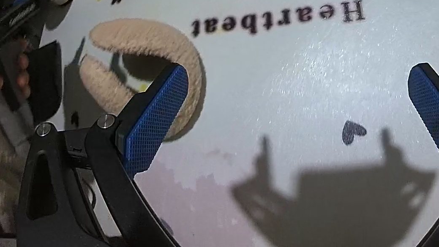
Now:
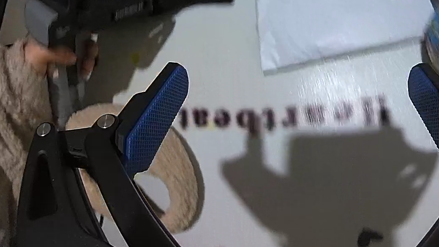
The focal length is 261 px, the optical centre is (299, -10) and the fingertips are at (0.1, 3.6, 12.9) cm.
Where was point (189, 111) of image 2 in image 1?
[201, 22]
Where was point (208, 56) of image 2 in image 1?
out of view
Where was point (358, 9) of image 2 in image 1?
out of view
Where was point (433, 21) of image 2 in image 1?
out of view
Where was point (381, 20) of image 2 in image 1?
out of view
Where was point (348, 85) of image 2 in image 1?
out of view
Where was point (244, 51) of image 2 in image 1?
out of view
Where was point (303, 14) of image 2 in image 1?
out of view
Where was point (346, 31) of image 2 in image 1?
out of view
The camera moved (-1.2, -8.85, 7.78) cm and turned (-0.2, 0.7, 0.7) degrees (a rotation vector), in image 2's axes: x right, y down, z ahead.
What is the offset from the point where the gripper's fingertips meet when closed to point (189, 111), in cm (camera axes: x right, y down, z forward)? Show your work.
Same point in image 1: (201, 22)
Lens distortion: too large to triangulate
Depth ≈ 23.9 cm
Right of the camera ≈ -11.8 cm
Down from the camera ≈ 12.9 cm
Offset = (right, down, depth) − fingertips = (-11.8, 12.9, 23.9) − (0.1, 3.6, 12.9) = (-11.9, 9.3, 11.0) cm
Between the fingers? no
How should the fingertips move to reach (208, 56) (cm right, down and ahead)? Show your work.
Same point in image 1: out of view, so can't triangulate
Depth ≈ 26.7 cm
Right of the camera ≈ -10.0 cm
Down from the camera ≈ 7.2 cm
Offset = (right, down, depth) − fingertips = (-10.0, 7.2, 26.7) − (0.1, 3.6, 12.9) = (-10.1, 3.6, 13.8) cm
Between the fingers? no
